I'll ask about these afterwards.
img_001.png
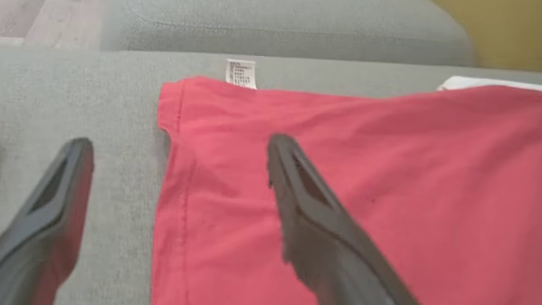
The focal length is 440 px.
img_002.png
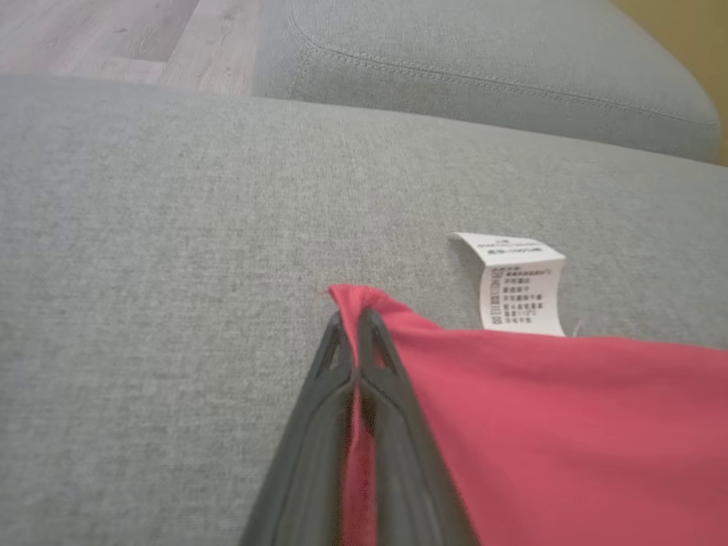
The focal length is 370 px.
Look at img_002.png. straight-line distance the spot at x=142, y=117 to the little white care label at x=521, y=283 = 176 millimeters
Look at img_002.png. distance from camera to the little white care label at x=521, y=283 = 127 millimeters
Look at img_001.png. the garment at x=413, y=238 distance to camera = 267 millimeters
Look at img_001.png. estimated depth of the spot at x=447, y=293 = 243 millimeters
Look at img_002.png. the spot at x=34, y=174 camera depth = 130 millimeters
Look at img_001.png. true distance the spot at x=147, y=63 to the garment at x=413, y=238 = 261 millimeters
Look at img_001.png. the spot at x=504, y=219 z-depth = 293 millimeters
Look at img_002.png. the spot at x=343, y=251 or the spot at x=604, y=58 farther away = The spot at x=604, y=58
